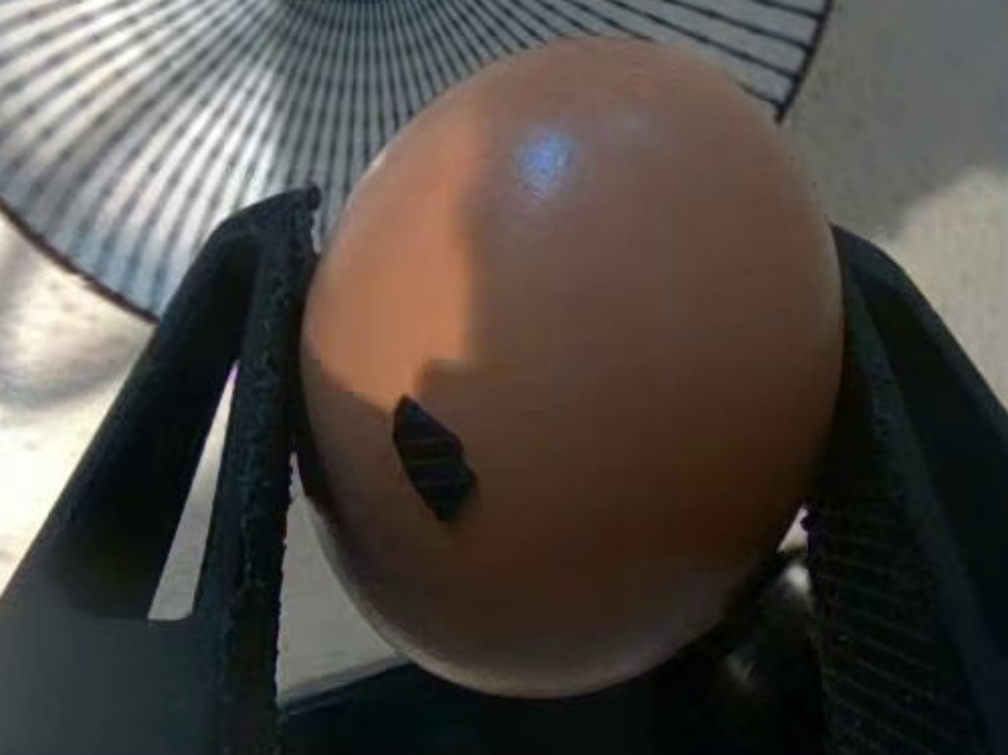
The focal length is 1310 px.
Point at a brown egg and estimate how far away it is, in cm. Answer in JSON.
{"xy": [574, 287], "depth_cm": 8.5}
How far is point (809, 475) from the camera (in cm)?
9.8
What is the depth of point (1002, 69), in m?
0.300
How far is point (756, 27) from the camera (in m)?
0.253
